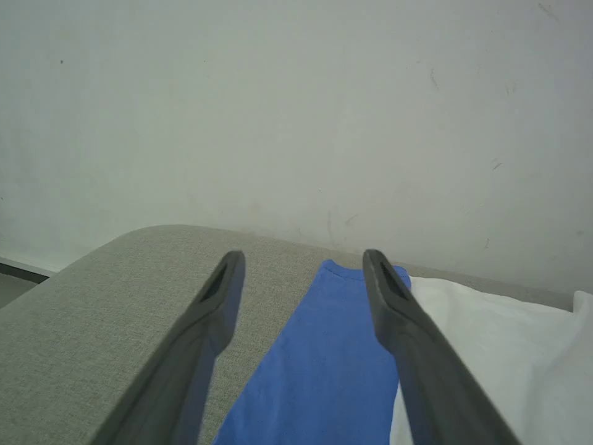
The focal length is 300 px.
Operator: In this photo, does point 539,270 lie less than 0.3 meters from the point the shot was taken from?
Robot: No
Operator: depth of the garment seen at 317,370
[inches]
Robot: It's roughly 8.7 inches from the lens.
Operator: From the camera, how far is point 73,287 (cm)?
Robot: 33.2 centimeters or so.
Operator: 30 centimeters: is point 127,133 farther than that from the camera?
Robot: Yes
